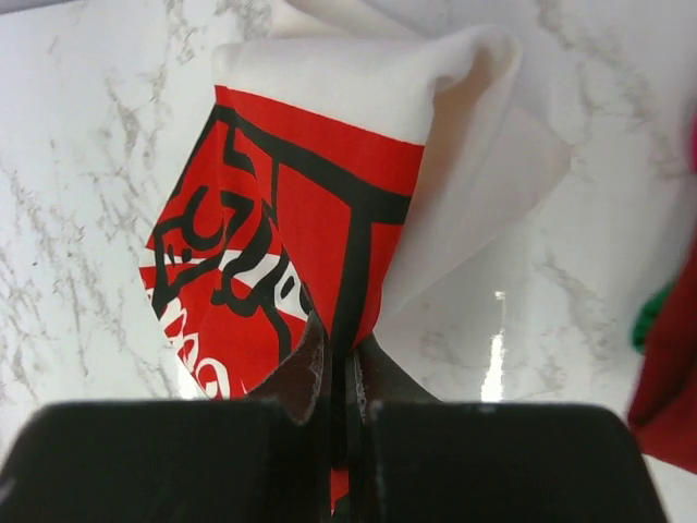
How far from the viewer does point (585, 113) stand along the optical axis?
0.214m

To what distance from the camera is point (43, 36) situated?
29.5 centimetres

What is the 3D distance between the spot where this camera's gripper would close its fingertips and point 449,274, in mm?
116

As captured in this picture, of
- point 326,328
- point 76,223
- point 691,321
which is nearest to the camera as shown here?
point 326,328

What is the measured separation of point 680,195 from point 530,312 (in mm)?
92

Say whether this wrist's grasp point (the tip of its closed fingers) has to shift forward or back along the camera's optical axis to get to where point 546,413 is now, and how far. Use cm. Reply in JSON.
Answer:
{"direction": "back", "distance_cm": 11.6}

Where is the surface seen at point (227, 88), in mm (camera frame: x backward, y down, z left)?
(-253, -104, 71)

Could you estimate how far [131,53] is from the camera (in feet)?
0.916

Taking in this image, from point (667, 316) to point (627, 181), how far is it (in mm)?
69

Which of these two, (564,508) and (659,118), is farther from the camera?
(659,118)

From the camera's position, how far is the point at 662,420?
179 mm

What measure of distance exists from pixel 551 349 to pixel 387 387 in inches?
7.47

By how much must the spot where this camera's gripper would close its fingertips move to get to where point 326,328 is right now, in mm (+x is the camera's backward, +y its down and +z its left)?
(28, -2, 4)

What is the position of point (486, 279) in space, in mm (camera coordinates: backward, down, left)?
(-241, 10, -79)

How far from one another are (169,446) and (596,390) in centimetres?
26.0

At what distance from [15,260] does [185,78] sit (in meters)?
0.210

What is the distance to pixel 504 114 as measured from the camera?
21.5cm

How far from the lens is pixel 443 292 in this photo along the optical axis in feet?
0.817

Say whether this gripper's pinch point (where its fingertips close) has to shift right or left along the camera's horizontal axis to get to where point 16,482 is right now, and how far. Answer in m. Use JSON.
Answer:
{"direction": "left", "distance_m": 0.022}

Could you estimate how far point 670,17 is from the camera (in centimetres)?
19.9

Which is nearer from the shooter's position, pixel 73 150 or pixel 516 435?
pixel 516 435

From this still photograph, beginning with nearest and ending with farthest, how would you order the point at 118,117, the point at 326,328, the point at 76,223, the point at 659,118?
the point at 326,328 < the point at 659,118 < the point at 118,117 < the point at 76,223

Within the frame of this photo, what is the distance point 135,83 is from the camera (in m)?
0.282

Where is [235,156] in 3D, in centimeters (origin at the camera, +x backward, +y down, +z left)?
(-25.7, -6.4, 6.7)

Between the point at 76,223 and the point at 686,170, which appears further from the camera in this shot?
the point at 76,223

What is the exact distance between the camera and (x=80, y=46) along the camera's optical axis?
0.289 m

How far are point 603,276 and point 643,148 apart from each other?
0.218 ft
